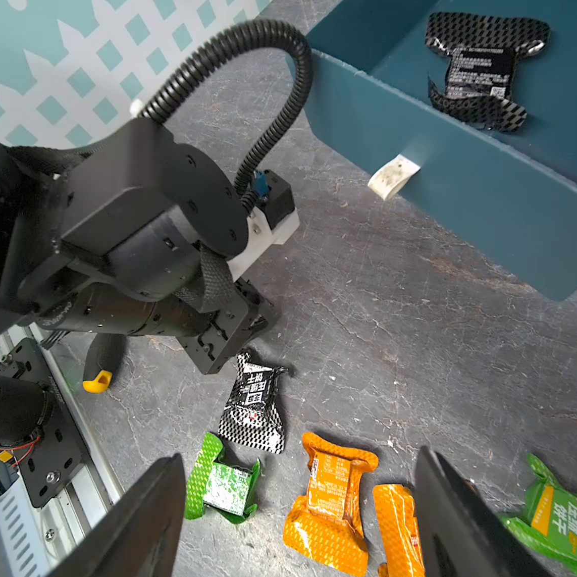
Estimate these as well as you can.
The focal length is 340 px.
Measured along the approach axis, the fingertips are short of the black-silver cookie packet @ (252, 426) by 0.175 metres.
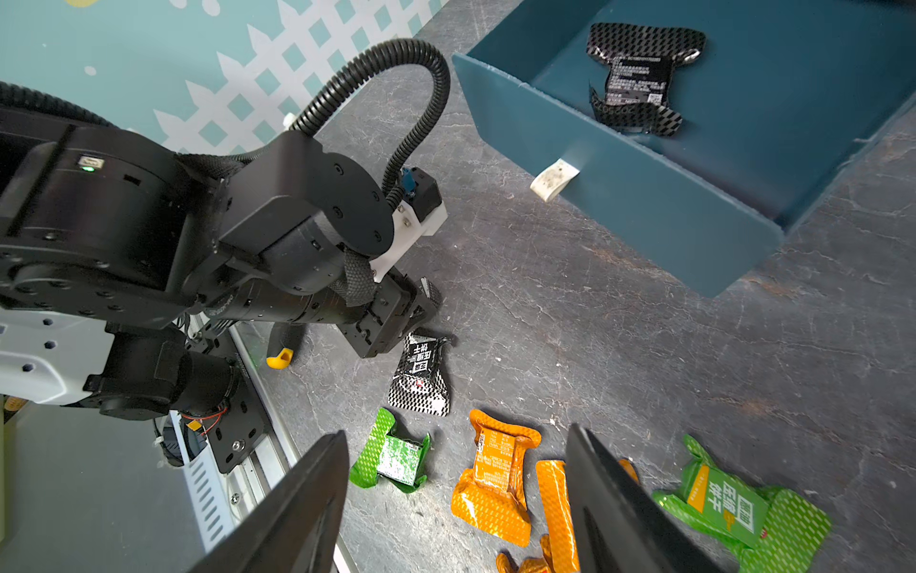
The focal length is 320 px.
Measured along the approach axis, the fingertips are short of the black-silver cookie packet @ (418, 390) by 0.189 metres.
